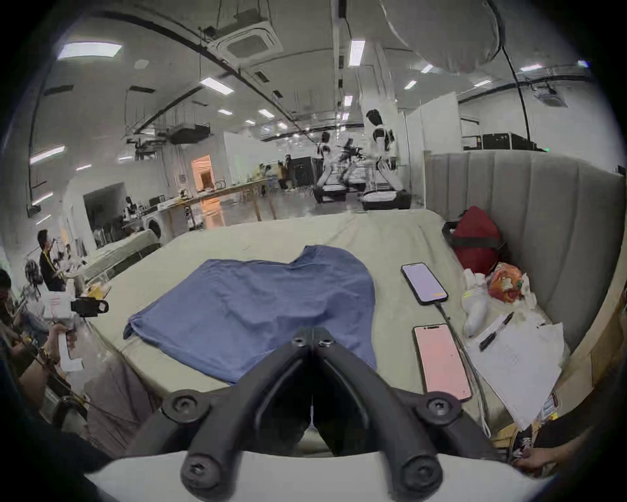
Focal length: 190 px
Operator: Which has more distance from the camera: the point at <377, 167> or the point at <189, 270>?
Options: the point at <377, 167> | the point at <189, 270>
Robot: the point at <377, 167>
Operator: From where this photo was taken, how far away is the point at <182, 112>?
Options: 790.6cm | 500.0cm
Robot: 500.0cm
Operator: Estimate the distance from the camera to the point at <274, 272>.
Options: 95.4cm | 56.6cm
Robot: 56.6cm
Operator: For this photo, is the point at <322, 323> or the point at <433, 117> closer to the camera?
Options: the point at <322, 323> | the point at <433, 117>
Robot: the point at <322, 323>
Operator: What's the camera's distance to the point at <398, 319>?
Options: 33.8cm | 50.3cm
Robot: 33.8cm
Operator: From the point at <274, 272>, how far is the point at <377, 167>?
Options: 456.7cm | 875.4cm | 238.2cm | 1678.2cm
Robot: 238.2cm
